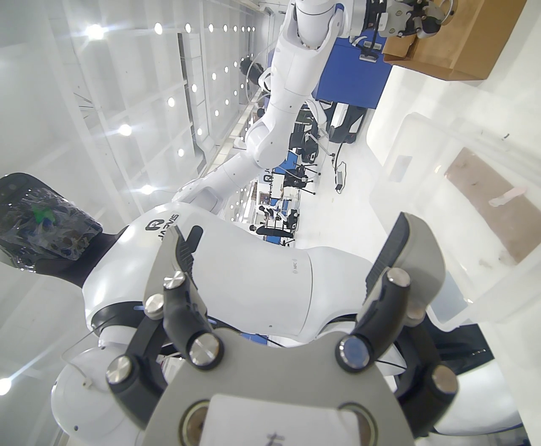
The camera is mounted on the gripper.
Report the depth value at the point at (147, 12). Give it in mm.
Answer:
3165 millimeters.
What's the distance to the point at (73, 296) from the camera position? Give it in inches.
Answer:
101.1 inches.
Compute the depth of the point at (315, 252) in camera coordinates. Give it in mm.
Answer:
523 millimeters.
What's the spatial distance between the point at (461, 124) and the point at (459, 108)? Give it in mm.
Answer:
35 millimeters.
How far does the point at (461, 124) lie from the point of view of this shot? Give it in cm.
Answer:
35.0 centimeters.
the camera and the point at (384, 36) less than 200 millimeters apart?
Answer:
No.
